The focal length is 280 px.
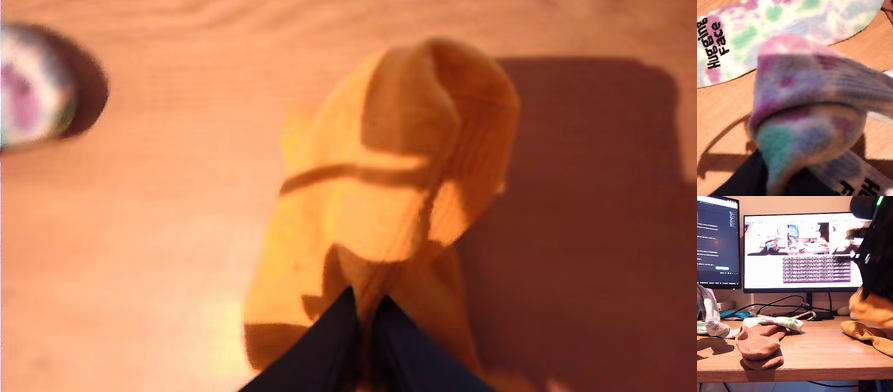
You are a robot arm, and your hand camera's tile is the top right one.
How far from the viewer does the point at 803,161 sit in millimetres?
96

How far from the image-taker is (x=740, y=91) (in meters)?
0.255

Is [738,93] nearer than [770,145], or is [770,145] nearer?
[770,145]

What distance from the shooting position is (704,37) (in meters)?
0.257

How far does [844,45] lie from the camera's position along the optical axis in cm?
24.7

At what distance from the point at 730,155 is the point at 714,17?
0.420ft

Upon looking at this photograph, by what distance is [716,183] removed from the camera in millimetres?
243

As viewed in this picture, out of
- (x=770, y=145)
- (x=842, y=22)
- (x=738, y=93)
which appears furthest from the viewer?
(x=738, y=93)

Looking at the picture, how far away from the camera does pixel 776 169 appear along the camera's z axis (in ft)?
0.319

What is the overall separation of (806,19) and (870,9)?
52 mm

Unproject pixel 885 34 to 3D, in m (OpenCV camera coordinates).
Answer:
(0.073, -0.053, 0.243)

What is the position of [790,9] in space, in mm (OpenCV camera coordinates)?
(-4, -79, 253)

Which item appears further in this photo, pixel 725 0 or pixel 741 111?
pixel 725 0

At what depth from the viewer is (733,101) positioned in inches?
10.00

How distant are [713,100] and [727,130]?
3.2 cm

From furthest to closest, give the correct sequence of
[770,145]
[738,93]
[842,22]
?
1. [738,93]
2. [842,22]
3. [770,145]

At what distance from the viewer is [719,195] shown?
8.6 centimetres

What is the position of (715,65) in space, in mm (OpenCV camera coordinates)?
(-73, -30, 254)

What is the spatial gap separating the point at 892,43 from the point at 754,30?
11.6 centimetres

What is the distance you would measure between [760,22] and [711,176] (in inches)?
5.71

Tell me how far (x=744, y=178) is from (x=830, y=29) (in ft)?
0.558

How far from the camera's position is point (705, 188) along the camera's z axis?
0.244 metres
